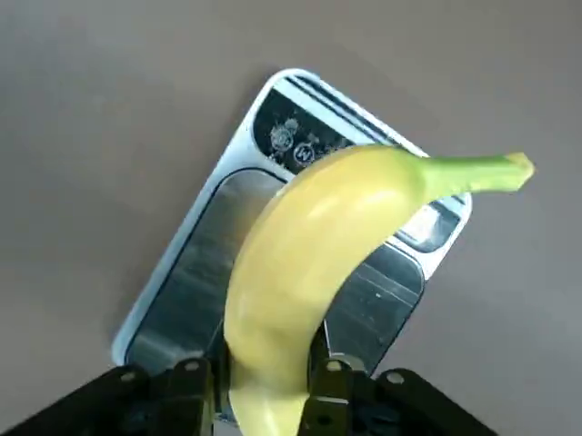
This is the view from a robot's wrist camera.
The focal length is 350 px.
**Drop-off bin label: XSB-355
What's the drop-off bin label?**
XSB-355

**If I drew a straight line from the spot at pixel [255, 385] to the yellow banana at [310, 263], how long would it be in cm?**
5.4 centimeters

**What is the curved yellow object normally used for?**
It is normally eaten as food.

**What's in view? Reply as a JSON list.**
["banana", "kitchen scale or similar flat device", "black gripper", "plain surface"]

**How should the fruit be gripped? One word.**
Gently

